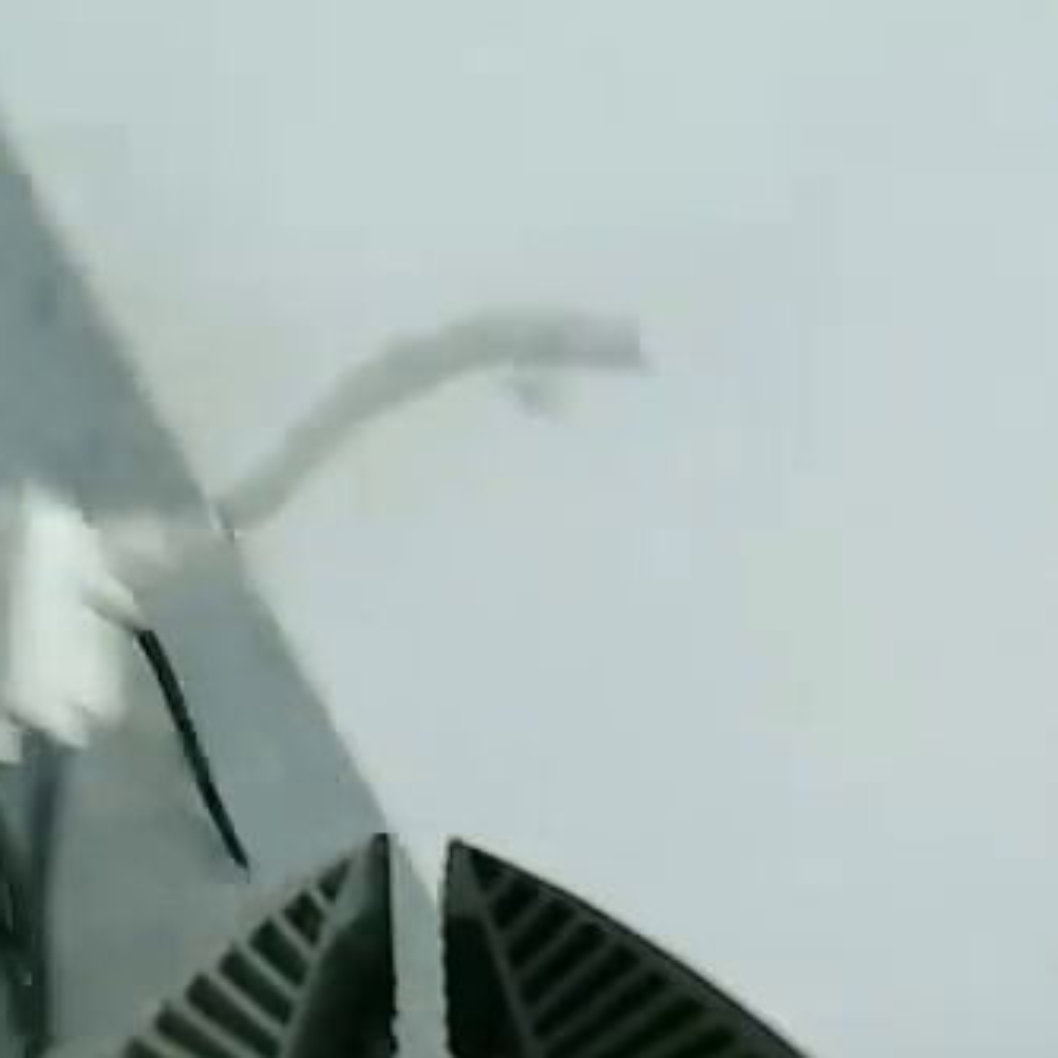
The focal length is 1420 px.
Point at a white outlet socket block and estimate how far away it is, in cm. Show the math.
Location: (26, 606)
Edge pixels: (25, 486), (25, 726)
Apparent span = 726 - 486 = 240 px
Real span ≈ 5.4 cm
Depth = focal length * real span / apparent span = 1420 * 5.4 / 240 = 32.0 cm
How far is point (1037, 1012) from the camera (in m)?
0.686
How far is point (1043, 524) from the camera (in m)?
0.563
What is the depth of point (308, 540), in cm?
56.3
